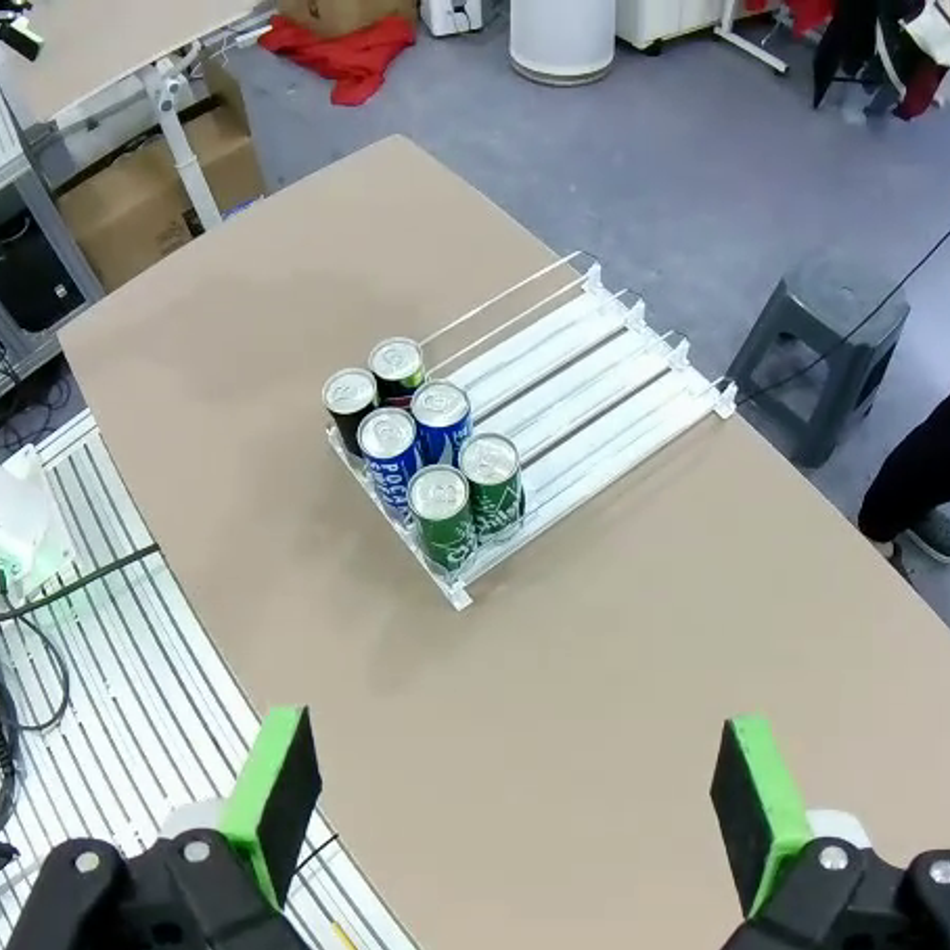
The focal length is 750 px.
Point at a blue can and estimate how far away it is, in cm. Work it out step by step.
Location: (386, 434)
Endpoints: (366, 468), (420, 460)
Size in pixels = √((420 − 366)² + (468 − 460)²) = 55 px
Actual size ≈ 4.8 cm
Depth = focal length × actual size ÷ size in pixels = 750 × 4.8 ÷ 55 = 65.5 cm
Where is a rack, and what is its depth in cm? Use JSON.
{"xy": [591, 392], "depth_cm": 81.9}
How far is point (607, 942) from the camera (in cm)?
58.4
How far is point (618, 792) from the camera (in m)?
0.642
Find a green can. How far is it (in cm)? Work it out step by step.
Location: (442, 496)
Endpoints: (416, 522), (472, 514)
Size in pixels = √((472 − 416)² + (522 − 514)²) = 57 px
Actual size ≈ 4.7 cm
Depth = focal length × actual size ÷ size in pixels = 750 × 4.7 ÷ 57 = 61.8 cm
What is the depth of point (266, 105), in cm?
245.1
